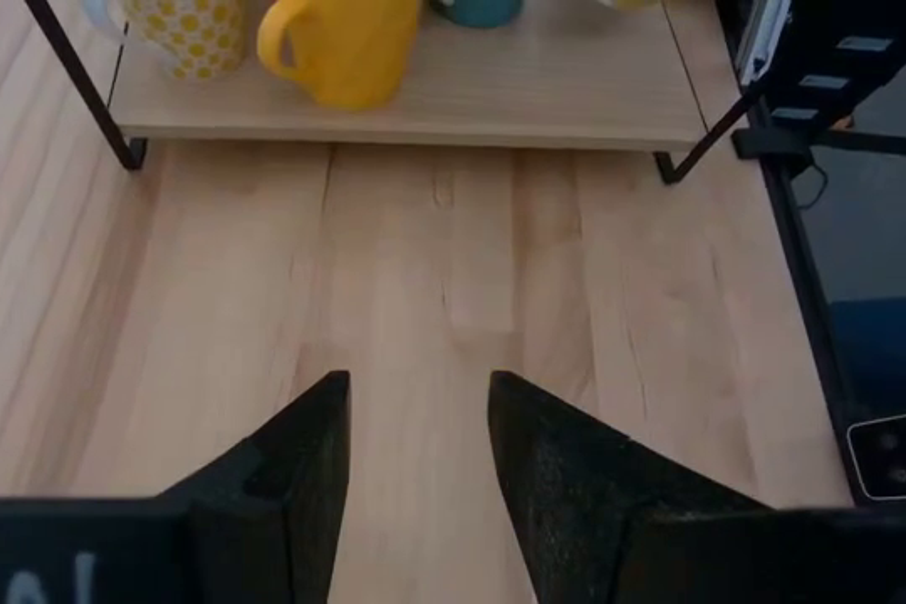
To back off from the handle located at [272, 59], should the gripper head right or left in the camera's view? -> Right.
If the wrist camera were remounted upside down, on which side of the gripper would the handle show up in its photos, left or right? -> Right.
